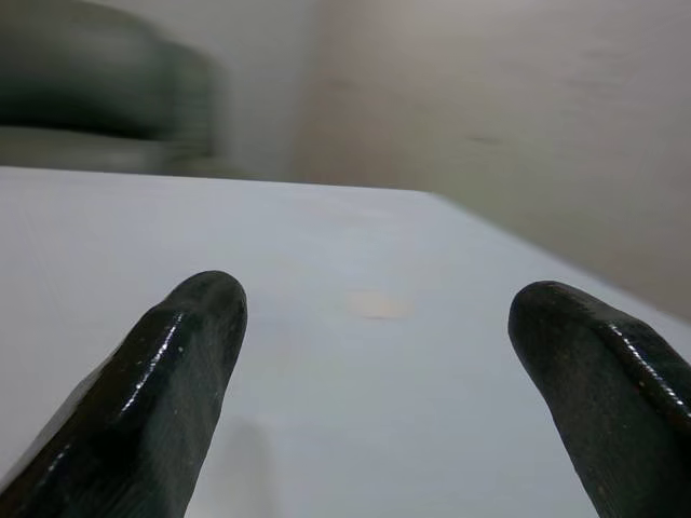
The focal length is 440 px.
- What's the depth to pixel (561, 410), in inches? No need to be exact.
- Roughly 3 inches.
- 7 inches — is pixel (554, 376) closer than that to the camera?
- Yes.
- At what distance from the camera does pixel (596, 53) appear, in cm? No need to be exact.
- Roughly 86 centimetres.
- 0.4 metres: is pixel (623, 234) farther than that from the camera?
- Yes.
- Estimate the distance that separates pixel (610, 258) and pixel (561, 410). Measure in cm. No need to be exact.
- Roughly 91 centimetres.
